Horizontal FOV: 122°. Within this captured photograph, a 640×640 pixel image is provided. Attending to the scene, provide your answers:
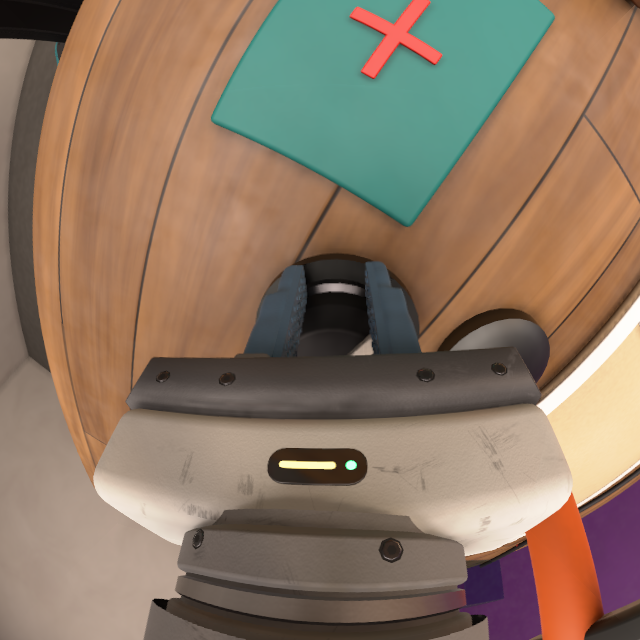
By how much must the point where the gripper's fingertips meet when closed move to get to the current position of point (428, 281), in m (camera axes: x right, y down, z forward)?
(0.061, -0.002, 0.020)

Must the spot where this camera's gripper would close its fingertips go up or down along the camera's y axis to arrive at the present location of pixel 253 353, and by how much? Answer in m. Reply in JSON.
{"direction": "down", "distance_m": 0.033}

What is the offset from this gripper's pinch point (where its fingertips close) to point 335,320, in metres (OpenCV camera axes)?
(-0.001, 0.022, -0.011)

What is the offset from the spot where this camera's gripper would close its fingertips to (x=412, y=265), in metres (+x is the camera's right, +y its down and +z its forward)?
(0.049, -0.012, 0.015)

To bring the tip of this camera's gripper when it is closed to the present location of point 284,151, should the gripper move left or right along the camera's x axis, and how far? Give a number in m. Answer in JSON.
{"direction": "left", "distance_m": 0.027}

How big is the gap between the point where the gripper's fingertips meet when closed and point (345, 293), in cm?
1.0

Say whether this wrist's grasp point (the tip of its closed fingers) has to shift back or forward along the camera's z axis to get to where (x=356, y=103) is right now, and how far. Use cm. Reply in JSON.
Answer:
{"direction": "back", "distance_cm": 3.9}

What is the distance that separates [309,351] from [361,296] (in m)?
0.042

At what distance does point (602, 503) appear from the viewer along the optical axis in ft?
1.506

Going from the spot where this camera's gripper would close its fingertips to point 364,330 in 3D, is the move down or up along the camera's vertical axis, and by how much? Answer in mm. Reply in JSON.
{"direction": "down", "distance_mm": 27}

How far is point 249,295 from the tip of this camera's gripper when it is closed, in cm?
6.8

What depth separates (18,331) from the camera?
4.465 ft

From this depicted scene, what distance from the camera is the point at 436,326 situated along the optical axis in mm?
200

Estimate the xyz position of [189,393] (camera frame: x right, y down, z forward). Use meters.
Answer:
(-0.034, 0.019, 0.071)

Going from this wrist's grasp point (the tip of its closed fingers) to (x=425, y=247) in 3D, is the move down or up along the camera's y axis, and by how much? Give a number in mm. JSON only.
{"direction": "up", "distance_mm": 22}

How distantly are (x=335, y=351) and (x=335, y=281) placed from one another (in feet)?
0.131

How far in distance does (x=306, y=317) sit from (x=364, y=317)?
0.030m

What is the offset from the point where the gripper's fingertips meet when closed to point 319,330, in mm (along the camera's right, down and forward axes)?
(-9, 27, -11)

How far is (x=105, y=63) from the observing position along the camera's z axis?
0.359 feet

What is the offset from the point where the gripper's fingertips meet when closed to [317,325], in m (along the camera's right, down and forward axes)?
(-0.010, 0.025, -0.010)
